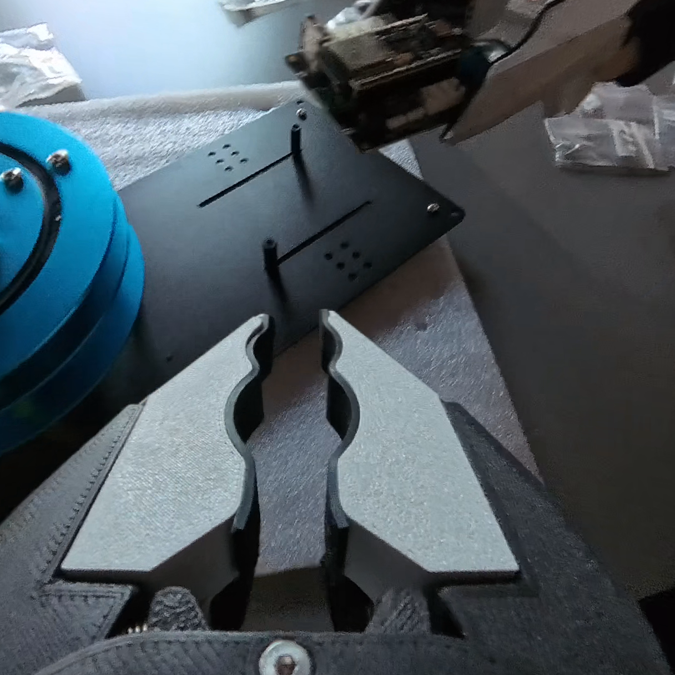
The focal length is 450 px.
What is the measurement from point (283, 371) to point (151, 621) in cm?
13.8

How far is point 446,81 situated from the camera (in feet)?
0.608

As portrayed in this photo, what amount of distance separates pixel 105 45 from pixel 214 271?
235 millimetres

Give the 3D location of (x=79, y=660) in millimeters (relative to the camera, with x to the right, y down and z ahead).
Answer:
(-30, 37, 47)

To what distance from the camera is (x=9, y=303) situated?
11.0cm

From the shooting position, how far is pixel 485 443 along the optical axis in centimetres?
8.7

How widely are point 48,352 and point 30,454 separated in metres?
0.074

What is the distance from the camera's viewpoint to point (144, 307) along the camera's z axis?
193mm

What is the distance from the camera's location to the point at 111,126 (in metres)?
0.264

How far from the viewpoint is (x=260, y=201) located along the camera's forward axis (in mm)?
231

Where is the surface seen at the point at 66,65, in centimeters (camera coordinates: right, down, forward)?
(-18.6, -18.4, 29.6)

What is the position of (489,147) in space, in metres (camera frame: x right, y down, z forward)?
(0.087, -0.112, 0.282)

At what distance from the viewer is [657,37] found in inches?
7.21

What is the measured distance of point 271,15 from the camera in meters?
0.348

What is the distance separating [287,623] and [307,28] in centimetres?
22.0

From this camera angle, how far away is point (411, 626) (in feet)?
0.185
